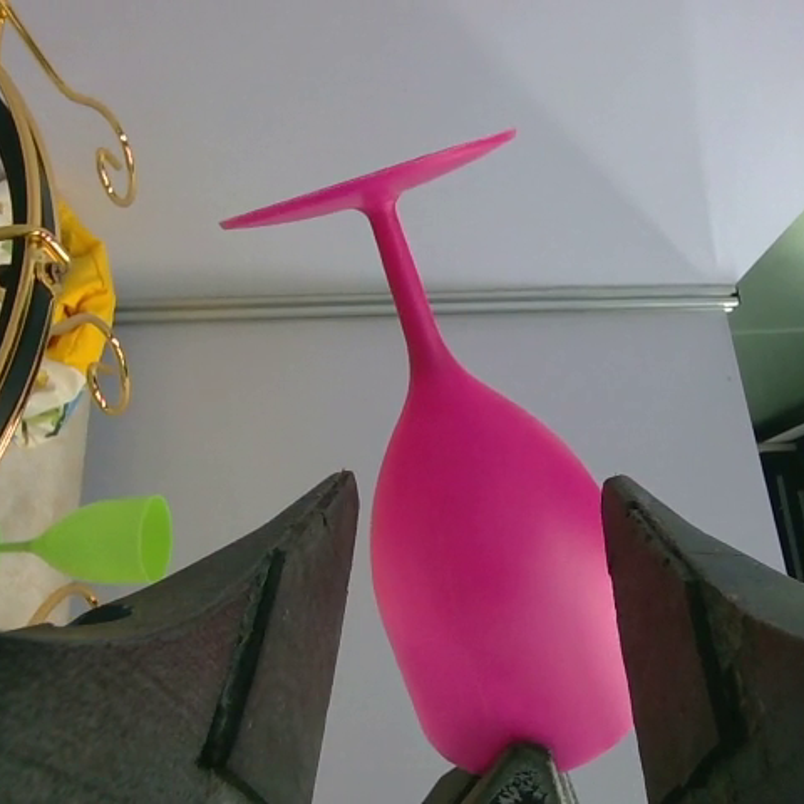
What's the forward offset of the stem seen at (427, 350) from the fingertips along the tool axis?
3.9 cm
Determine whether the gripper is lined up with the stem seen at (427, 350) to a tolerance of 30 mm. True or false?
true
